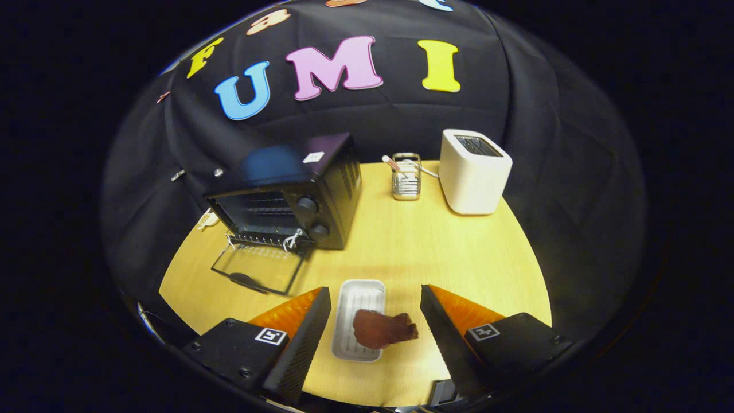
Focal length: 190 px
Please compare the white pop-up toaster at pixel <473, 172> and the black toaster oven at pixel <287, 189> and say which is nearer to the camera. black toaster oven
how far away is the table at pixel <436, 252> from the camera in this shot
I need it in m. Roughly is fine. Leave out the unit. 0.34
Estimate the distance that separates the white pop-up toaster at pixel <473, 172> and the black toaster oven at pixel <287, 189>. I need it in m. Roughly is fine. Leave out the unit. 0.33
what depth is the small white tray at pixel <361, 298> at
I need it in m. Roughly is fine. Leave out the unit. 0.27
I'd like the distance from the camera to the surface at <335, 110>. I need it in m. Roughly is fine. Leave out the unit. 0.62
